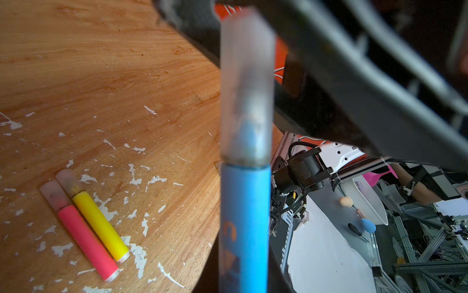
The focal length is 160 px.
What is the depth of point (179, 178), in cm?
30.9
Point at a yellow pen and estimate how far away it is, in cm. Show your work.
Position in the image: (67, 179)
Edge pixels: (61, 170), (125, 259)
Size in the image = sqrt((125 - 61)**2 + (259 - 170)**2) = 110 px
Real size ~ 13.4 cm
Distance = focal length * real size / size in the image = 160 * 13.4 / 110 = 19.5 cm
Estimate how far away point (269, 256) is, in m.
0.08
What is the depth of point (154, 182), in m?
0.28
